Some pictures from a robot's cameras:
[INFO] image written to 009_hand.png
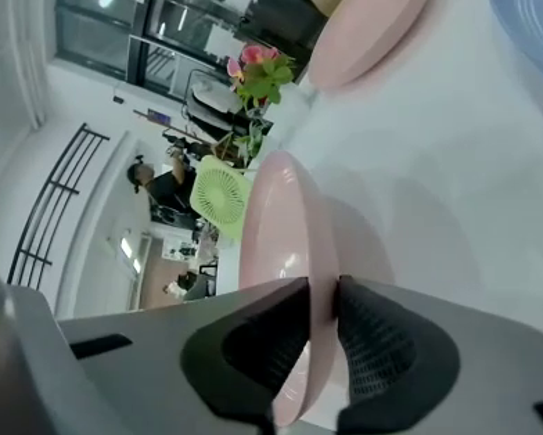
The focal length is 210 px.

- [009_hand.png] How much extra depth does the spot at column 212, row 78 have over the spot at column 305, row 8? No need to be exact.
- ~1.0 meters
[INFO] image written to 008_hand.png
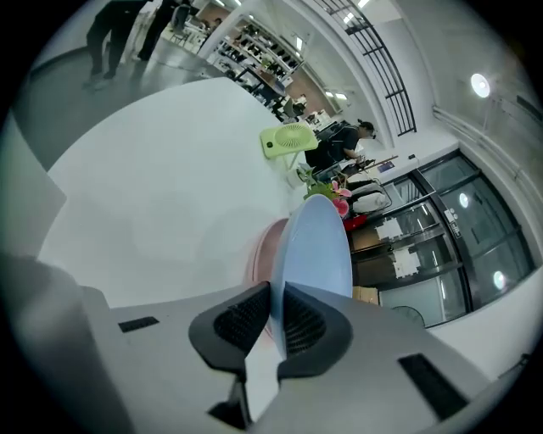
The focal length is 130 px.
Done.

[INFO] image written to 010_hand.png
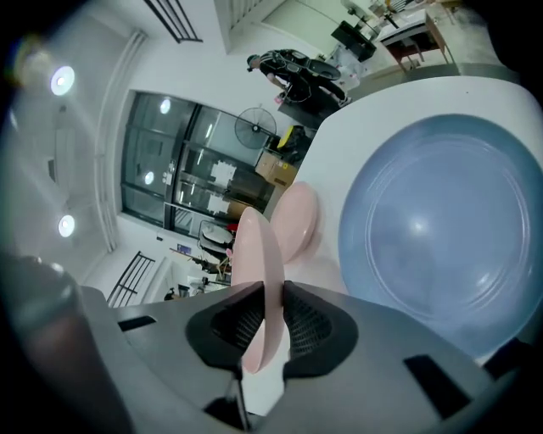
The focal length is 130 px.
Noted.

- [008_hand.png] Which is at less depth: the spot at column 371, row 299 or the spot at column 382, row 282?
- the spot at column 371, row 299
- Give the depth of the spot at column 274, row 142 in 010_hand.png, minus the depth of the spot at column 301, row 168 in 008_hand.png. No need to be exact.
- 2.5 meters
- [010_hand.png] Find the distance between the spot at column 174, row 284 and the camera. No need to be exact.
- ~4.4 meters
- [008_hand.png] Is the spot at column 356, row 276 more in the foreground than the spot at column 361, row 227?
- yes
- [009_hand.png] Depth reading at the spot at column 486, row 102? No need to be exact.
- ~0.1 meters
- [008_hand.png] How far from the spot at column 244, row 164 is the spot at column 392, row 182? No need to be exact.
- ~4.5 meters
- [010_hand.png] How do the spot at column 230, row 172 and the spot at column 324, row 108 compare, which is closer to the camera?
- the spot at column 324, row 108
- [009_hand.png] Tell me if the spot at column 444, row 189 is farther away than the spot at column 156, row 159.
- no
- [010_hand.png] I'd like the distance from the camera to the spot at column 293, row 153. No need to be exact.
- ~2.4 meters
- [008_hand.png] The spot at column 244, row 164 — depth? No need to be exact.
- ~0.3 meters
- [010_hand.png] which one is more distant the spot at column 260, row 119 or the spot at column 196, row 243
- the spot at column 196, row 243
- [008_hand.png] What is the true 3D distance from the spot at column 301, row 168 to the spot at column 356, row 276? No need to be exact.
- ~3.3 meters
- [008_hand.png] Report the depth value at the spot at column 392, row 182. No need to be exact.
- ~2.9 meters
